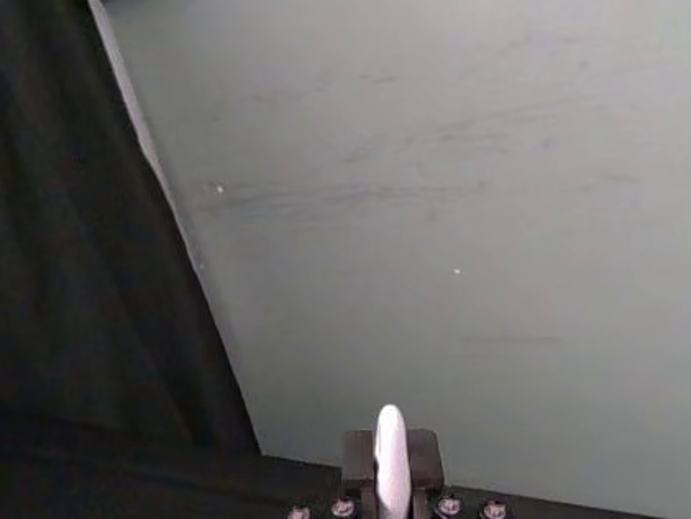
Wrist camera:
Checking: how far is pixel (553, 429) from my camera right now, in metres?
Estimated at 0.802 m.
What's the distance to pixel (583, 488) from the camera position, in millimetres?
About 819 mm from the camera.
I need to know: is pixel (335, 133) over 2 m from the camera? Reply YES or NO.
NO
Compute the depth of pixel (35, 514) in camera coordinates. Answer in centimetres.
The camera is 60.5 cm from pixel (35, 514).
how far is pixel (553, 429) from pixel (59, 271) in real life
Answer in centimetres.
I get 68.6 cm.
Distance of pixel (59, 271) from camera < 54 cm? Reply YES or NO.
NO
